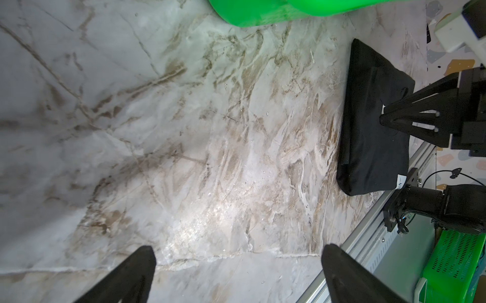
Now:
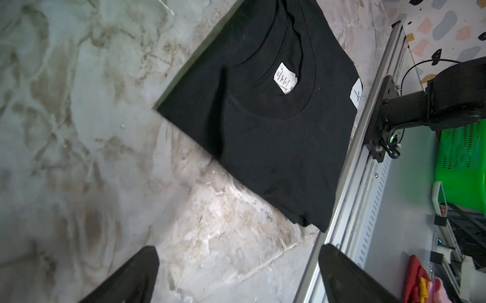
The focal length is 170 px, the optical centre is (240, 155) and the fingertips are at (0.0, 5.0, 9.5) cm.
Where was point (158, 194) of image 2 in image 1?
[265, 165]
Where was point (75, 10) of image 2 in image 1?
[275, 40]
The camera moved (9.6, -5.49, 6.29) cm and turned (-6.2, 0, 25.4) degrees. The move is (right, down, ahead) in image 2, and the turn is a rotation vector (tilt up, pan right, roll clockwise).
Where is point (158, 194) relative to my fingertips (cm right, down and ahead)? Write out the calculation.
Same point in image 1: (265, 165)
Lens distortion: small
Without the rotation = (265, 165) rotated by (6.2, 0, -25.4) degrees = (263, 135)
Disparity in x = 263 − 158 = 105 px
Pixels from centre = 263 − 240 = 23 px
Depth = (focal length × move right − pixels from centre × move ahead) / disparity = (170 × 9.6 − 23 × 6.29) / 105 = (1632 − 144.67) / 105 = 1487.33 / 105 = 14.2 cm
Right of the camera ≈ -6.8 cm
Down from the camera ≈ 3.0 cm
Offset = (right, down, depth) − fingertips = (-6.8, 3.0, 14.2) − (0.0, 5.0, 9.5) = (-6.8, -2.0, 4.7) cm
Is that point where the fingertips would close? no
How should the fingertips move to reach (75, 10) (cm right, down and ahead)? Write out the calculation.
Same point in image 1: (275, 40)
Lens distortion: small
Without the rotation = (275, 40) rotated by (6.2, 0, -25.4) degrees = (216, 7)
Disparity in x = 216 − 75 = 141 px
Pixels from centre = 216 − 240 = -24 px
Depth = (focal length × move right − pixels from centre × move ahead) / disparity = (170 × 9.6 − (-24) × 6.29) / 141 = (1632 − (-150.96)) / 141 = 1782.96 / 141 = 12.6 cm
Right of the camera ≈ -12.2 cm
Down from the camera ≈ -10.1 cm
Offset = (right, down, depth) − fingertips = (-12.2, -10.1, 12.6) − (0.0, 5.0, 9.5) = (-12.2, -15.1, 3.1) cm
Is that point where the fingertips would close? no
